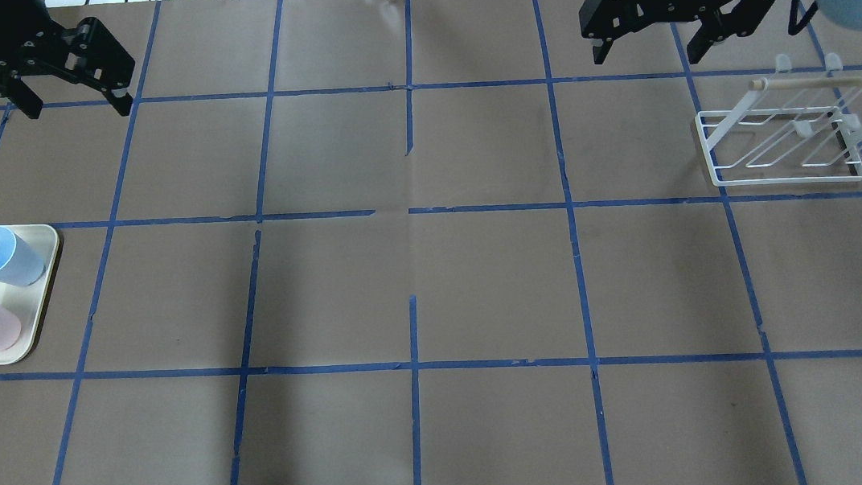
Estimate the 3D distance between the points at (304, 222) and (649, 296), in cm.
52.4
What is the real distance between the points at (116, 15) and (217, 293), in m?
0.629
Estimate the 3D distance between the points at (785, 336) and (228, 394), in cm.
77.4
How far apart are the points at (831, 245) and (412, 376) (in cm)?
64.7
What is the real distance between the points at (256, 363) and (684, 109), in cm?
79.2
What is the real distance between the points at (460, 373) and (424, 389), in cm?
5.5
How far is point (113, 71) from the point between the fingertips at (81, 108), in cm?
9.6
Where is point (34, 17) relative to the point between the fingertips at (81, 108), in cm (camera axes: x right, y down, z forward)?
2.9, -4.7, -11.4
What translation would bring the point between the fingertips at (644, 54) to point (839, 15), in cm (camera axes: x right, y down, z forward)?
-3.0, 6.5, -28.3
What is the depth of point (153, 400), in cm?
78.3
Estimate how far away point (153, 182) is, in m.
0.936
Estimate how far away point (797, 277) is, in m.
0.806
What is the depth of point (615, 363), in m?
0.772
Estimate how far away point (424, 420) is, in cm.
75.3
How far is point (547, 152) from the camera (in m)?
0.911
